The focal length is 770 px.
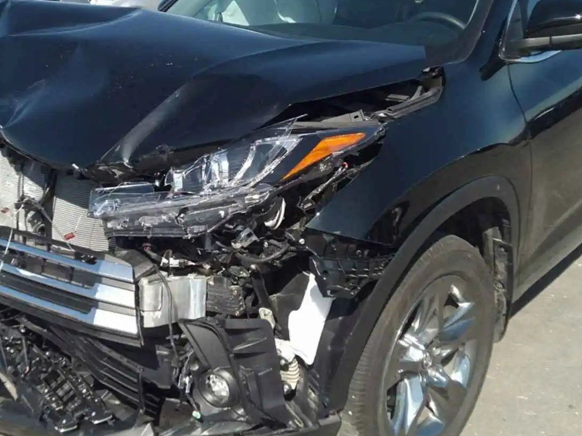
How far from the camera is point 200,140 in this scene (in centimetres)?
221

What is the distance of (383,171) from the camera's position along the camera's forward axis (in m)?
2.31

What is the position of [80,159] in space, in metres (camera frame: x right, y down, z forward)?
(-0.63, -0.18, 2.27)

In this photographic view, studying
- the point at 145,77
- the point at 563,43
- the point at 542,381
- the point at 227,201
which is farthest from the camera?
the point at 542,381

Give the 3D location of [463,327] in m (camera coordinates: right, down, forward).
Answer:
(0.62, 0.39, 2.89)

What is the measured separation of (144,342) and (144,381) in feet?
0.48

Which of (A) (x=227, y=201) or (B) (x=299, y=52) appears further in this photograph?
(B) (x=299, y=52)

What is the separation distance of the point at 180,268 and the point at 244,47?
2.87 ft

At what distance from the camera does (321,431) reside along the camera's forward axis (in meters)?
2.29

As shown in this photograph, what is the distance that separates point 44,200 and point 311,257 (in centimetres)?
99

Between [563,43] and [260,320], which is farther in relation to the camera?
[563,43]

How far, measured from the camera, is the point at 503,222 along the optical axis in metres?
3.02

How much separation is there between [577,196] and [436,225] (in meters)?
1.37

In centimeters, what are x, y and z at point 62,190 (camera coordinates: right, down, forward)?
(-77, -9, 252)

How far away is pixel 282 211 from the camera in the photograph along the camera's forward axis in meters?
2.17

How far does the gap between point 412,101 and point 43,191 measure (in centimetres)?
128

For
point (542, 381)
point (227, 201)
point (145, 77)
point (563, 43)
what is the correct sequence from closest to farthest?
point (227, 201) < point (145, 77) < point (563, 43) < point (542, 381)

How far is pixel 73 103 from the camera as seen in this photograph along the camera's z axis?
247 cm

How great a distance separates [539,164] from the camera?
3113 mm

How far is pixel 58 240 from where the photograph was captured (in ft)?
8.11

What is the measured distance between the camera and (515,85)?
9.71 ft

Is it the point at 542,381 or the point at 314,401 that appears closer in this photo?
the point at 314,401

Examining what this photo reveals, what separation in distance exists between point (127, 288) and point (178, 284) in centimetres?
14
